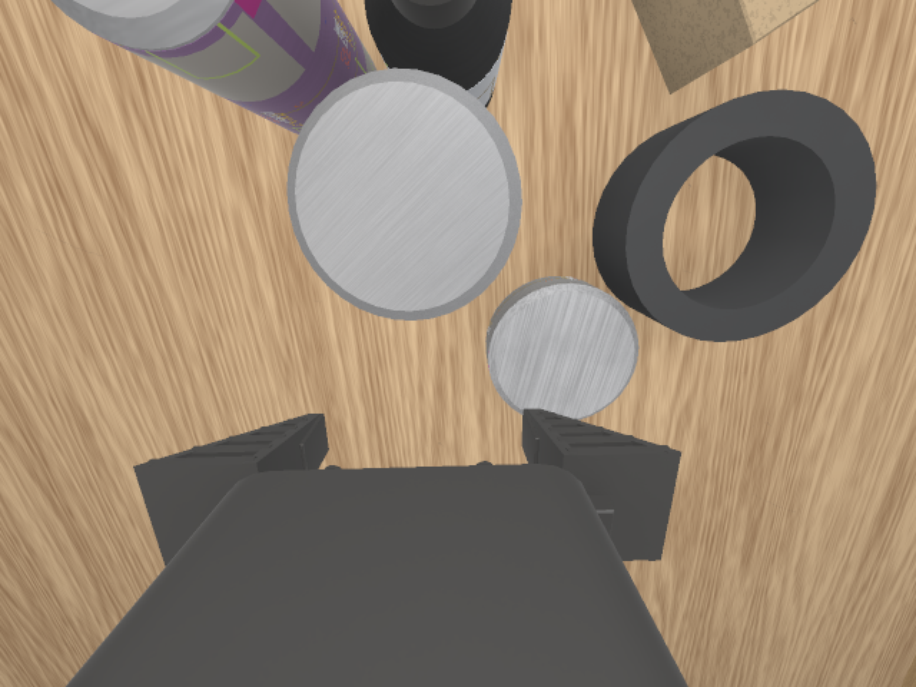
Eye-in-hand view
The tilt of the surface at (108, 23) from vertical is 45°.
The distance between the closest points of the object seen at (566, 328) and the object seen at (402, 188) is 32 mm.
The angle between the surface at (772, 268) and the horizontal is 90°.
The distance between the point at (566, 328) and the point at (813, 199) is 128 mm.
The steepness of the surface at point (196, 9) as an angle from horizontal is 45°.
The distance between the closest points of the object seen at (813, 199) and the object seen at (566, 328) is 5 mm.
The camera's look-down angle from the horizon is 71°.
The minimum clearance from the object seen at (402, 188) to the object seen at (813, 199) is 59 mm.
